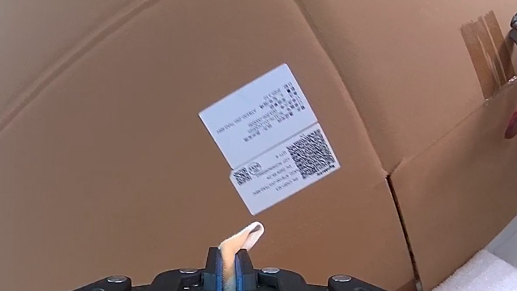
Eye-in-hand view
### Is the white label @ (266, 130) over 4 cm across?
yes

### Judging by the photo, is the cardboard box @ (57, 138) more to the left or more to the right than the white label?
left

